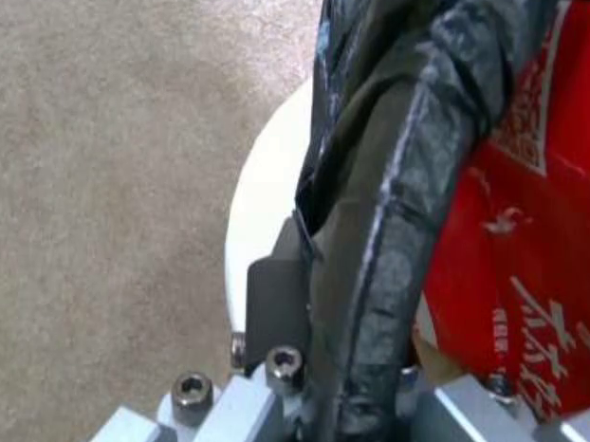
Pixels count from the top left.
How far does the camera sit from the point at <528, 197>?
It's 13.0 cm away.

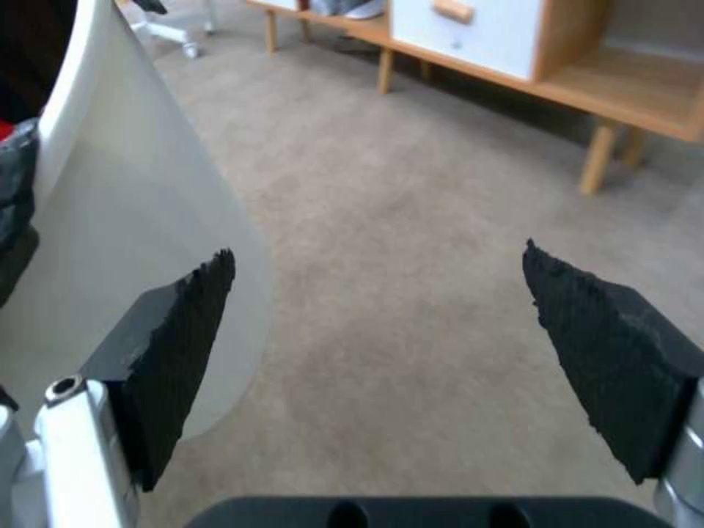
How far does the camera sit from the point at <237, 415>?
It's 52.7 cm away.

